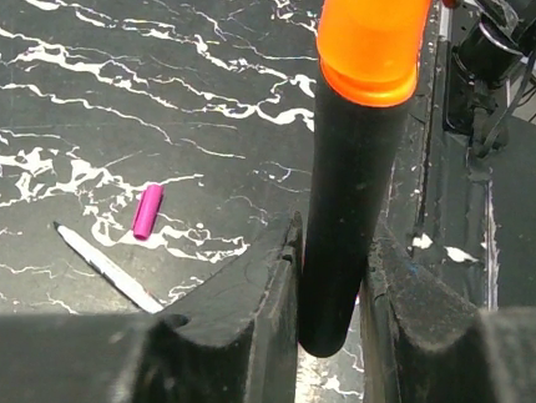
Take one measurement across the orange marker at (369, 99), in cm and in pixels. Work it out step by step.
True size ≈ 1.5 cm
Endpoints: (317, 87), (407, 109)
Size in pixels = √((407 - 317)² + (109 - 87)²) = 93 px
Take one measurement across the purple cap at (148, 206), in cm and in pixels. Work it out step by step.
True size ≈ 4.2 cm
Endpoints: (138, 239), (156, 184)
Size in pixels = √((156 - 138)² + (239 - 184)²) = 58 px
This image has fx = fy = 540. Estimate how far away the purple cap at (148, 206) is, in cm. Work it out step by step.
Distance from the camera = focal length × true size / size in pixels = 540 × 4.2 / 58 = 39.1 cm
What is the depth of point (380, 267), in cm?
10.0
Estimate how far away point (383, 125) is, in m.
0.090
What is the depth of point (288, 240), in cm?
11.5
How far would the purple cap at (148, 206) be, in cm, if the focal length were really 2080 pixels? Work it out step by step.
Distance from the camera = focal length × true size / size in pixels = 2080 × 4.2 / 58 = 150.6 cm
